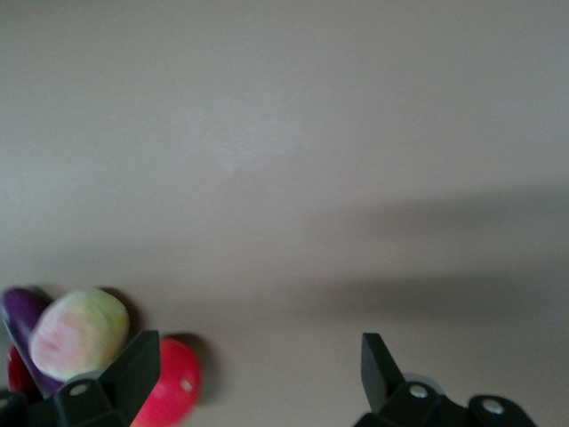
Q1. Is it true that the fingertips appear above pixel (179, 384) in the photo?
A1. Yes.

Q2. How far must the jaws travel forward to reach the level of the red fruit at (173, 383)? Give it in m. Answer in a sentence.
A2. The approach depth from the fingertips to the red fruit at (173, 383) is about 0.11m.

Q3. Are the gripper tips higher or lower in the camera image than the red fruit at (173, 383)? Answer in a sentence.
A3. The gripper tips are higher in the camera image.

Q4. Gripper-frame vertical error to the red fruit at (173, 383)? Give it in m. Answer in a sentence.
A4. Relative to where the jaws point in the wrist view, the red fruit at (173, 383) is 0.09m down.

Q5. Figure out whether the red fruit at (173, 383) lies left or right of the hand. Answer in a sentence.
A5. With respect to the fingers, the red fruit at (173, 383) is located on the left.

